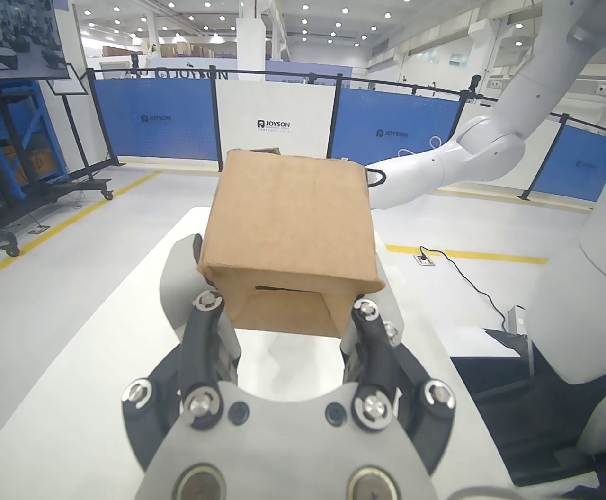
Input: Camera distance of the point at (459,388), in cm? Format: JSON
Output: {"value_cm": 32.2}
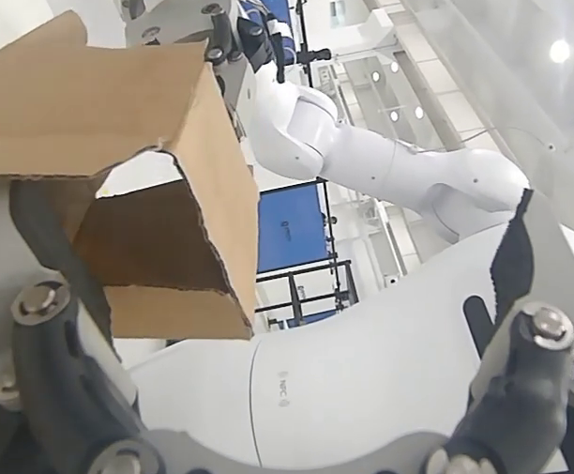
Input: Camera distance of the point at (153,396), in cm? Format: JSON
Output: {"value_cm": 55.9}
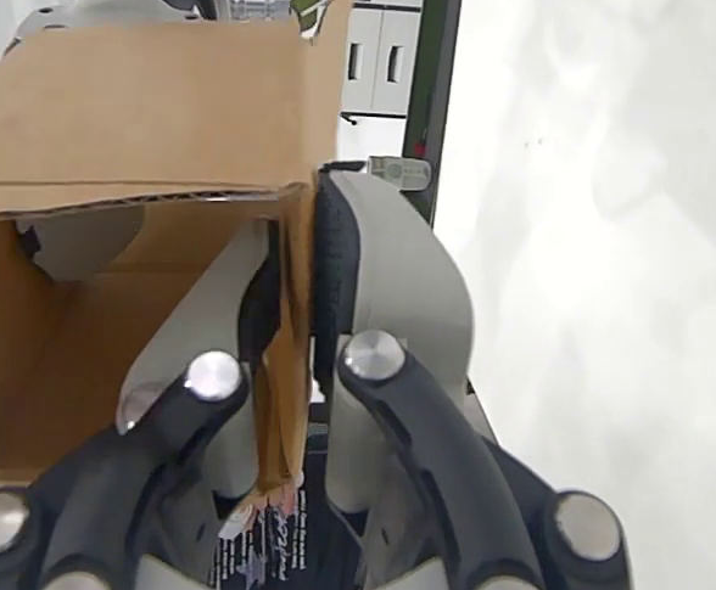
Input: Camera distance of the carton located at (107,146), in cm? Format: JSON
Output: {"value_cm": 10.4}
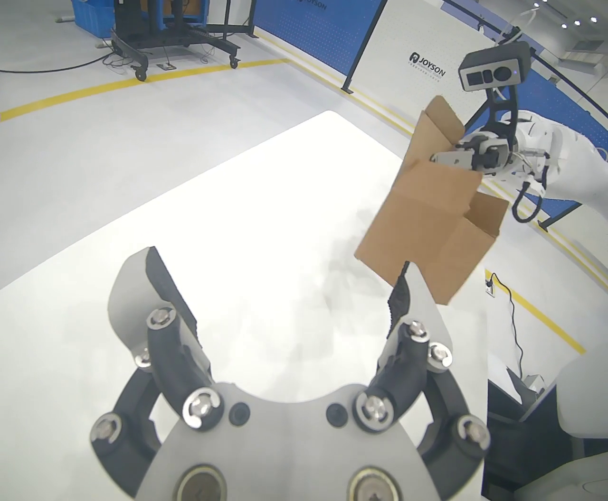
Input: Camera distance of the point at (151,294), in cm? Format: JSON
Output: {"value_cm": 7.6}
